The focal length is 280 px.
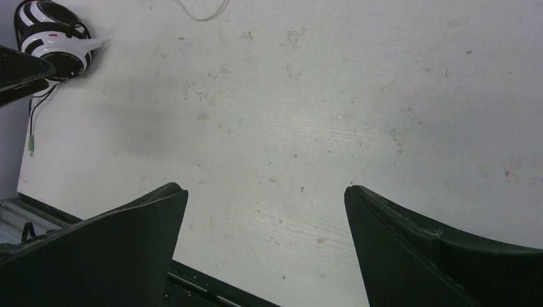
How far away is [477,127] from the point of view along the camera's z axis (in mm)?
284

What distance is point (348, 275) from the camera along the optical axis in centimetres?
32.5

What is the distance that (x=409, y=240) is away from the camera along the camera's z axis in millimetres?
79

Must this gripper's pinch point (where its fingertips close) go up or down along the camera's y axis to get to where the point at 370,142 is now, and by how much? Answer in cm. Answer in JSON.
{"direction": "up", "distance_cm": 3.1}

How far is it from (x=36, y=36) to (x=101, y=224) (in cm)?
52.9

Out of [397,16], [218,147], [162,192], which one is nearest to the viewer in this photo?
[162,192]

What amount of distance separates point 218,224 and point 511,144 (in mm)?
357

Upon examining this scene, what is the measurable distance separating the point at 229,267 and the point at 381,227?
1.093 feet

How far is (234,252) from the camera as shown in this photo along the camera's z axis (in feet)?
1.267

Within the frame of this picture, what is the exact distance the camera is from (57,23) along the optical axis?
463 mm

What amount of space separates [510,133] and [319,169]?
0.640 feet

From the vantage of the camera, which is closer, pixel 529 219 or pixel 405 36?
pixel 529 219

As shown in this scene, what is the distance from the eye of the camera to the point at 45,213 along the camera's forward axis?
565 millimetres

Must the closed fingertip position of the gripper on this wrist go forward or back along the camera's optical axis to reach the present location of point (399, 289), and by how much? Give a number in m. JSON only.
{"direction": "back", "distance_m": 0.064}

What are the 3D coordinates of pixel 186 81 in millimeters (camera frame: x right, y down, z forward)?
(-131, -113, 438)

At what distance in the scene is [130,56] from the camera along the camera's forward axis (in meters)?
0.492

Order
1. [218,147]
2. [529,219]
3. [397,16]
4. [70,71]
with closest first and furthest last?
[529,219] → [397,16] → [218,147] → [70,71]

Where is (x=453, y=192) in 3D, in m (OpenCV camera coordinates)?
(0.192, 0.041, 0.288)

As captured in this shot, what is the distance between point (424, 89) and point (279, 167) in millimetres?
192

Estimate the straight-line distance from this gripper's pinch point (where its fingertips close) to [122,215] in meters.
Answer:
0.074

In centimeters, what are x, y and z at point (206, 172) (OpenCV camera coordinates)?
(-9.3, 2.9, 41.3)

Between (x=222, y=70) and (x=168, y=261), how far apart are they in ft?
1.111

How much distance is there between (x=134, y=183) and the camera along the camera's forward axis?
1.540 ft

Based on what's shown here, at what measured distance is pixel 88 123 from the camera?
1.733 ft

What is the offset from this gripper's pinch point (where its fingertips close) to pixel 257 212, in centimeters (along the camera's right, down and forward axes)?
(-1.4, 6.2, 22.7)

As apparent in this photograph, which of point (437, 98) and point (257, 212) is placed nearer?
point (437, 98)
